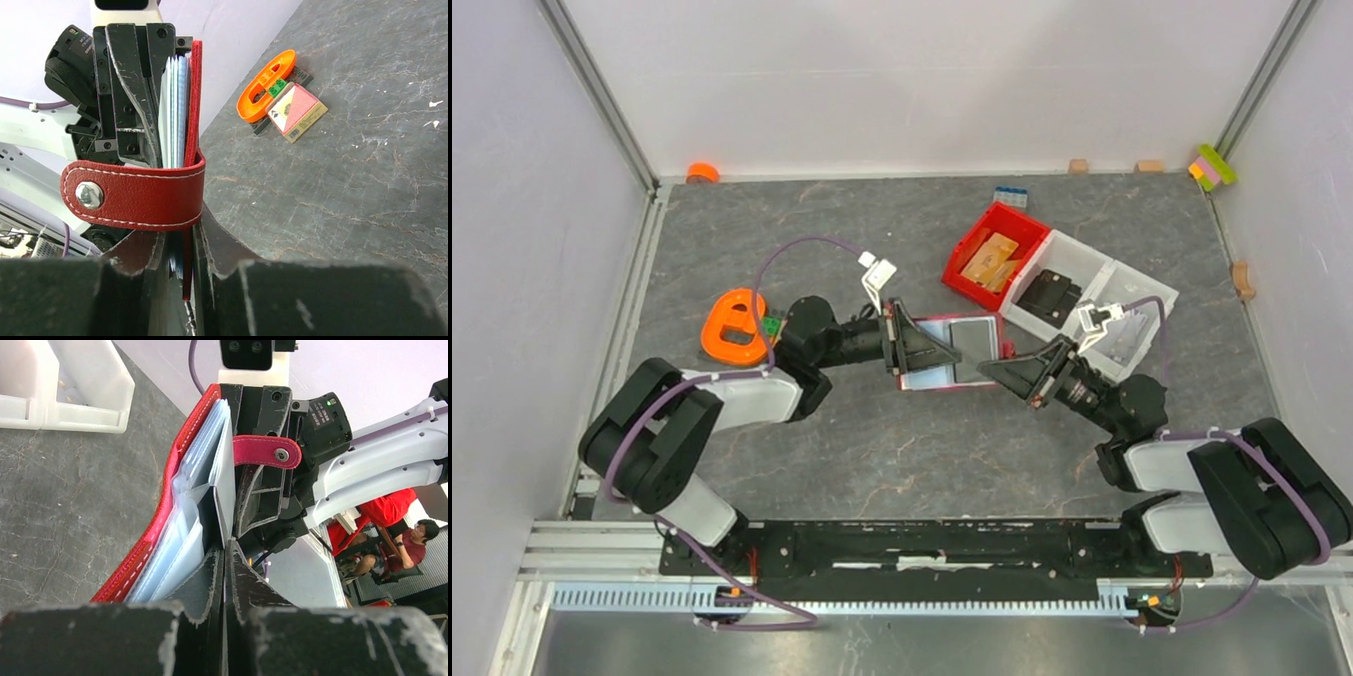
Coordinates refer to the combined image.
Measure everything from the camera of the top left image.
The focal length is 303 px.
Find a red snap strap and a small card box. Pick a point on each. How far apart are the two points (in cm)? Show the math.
Red snap strap: pixel (134, 192), depth: about 9.2 cm
Small card box: pixel (295, 112), depth: about 42.9 cm
Gap in the image plane: about 19.4 cm
Depth gap = 42.9 - 9.2 = 33.7 cm
Straight-line distance = sqrt(gap in the image plane^2 + depth gap^2) = sqrt(19.4^2 + 33.7^2) = 38.9 cm
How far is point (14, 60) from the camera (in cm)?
69.2
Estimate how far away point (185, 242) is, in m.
0.11
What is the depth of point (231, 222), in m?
0.44
